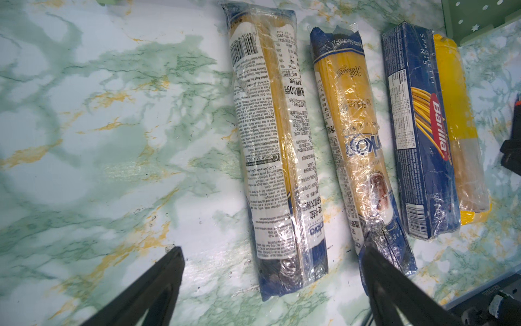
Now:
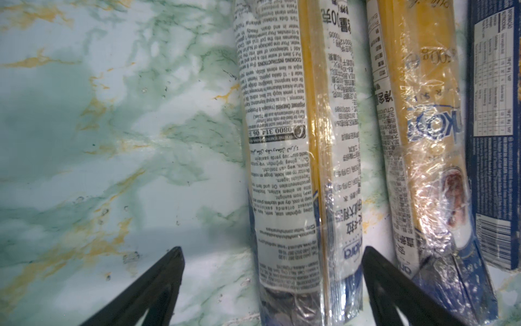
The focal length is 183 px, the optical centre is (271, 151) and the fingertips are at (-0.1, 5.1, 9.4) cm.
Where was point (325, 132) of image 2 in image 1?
[291, 156]
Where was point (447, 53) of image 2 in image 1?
[362, 102]
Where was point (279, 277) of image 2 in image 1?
[270, 249]
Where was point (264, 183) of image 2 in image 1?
[257, 189]
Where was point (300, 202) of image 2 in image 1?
[279, 199]
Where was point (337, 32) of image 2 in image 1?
[294, 97]
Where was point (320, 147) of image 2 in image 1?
[289, 165]
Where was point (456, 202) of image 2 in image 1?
[380, 194]
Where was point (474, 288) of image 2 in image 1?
[398, 250]
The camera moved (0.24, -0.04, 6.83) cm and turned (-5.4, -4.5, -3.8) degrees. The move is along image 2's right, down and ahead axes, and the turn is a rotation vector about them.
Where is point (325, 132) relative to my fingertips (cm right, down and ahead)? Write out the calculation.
Match in image 1: (291, 156)
Lens distortion: small
Corrected for the turn = (291, 156) rotated by (5.4, 4.5, 3.8) degrees = (306, 141)
Shift in x = 306 - 325 = -19 px
Pixels from centre = 306 - 271 = 35 px
Depth = (focal length * move right - pixels from centre * move ahead) / shift = (183 * 0.24 - 35 * 6.83) / (-19) = (43.92 - 239.05) / (-19) = -195.13 / (-19) = 10.3 cm
Right of the camera = (x - centre x) * depth / focal length = (325 - 271) * 10.3 / 183 = 3.0 cm
Down from the camera = (y - centre y) * depth / focal length = (132 - 151) * 10.3 / 183 = -1.1 cm
Offset = (right, down, depth) - fingertips = (3.0, -1.1, 10.3) - (-0.1, 5.1, 9.4) = (3.1, -6.2, 0.9) cm
Between the fingers? no
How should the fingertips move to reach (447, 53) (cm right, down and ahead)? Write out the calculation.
Match in image 1: (362, 102)
Lens distortion: small
Corrected for the turn = (362, 102) rotated by (5.4, 4.5, 3.8) degrees = (388, 87)
Shift in x = 388 - 447 = -59 px
Pixels from centre = 388 - 271 = 117 px
Depth = (focal length * move right - pixels from centre * move ahead) / shift = (183 * 0.24 - 117 * 6.83) / (-59) = (43.92 - 799.11) / (-59) = -755.19 / (-59) = 12.8 cm
Right of the camera: about 12.3 cm
Down from the camera: about -6.4 cm
Offset = (right, down, depth) - fingertips = (12.3, -6.4, 12.8) - (-0.1, 5.1, 9.4) = (12.4, -11.5, 3.4) cm
Between the fingers? no
